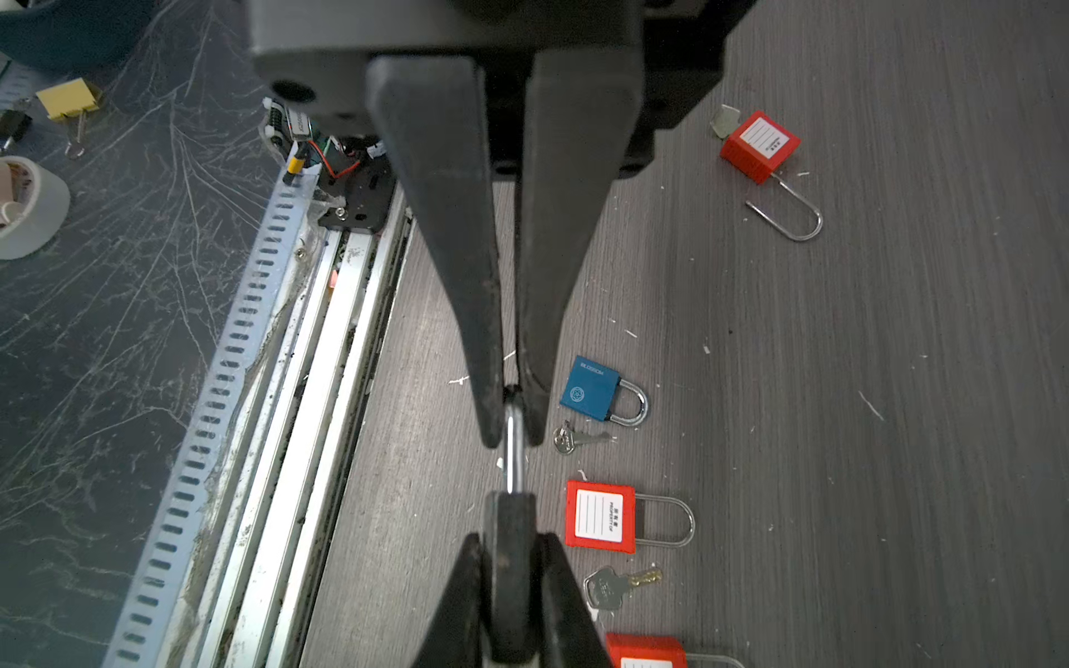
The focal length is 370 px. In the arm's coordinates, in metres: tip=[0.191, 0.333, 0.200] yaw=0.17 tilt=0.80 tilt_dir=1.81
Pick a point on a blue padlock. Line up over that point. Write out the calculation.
Blue padlock: at (589, 393)
Spot straight below the gripper: (526, 501)
Error right in the picture ~ 0.048 m
Error up in the picture ~ 0.070 m
Picture right, in the arm's axes = (cos(yaw), sin(yaw)) = (cos(0.17), sin(0.17)) = (0.986, 0.169)
Picture up, in the arm's axes = (-sin(yaw), cos(yaw)) = (-0.169, 0.986)
Move = error right * picture right + error up * picture up = 0.048 * (0.986, 0.169) + 0.070 * (-0.169, 0.986) = (0.035, 0.077) m
Target = tip + move = (0.191, 0.333) + (0.035, 0.077) = (0.226, 0.410) m
Distance to move = sqrt(0.035**2 + 0.077**2) = 0.085 m
Lined up already (within 0.02 m)? 0.085 >= 0.02, so no
